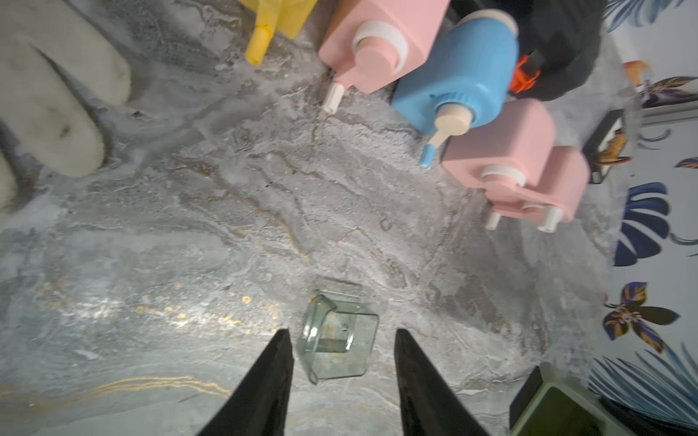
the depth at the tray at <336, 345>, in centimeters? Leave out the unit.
22.4
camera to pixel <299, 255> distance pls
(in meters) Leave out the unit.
0.201
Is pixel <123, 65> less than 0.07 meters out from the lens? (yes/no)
No.
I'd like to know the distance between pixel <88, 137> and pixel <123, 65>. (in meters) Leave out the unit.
0.042
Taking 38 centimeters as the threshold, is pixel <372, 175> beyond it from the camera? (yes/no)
No.
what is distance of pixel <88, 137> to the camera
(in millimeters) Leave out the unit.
134
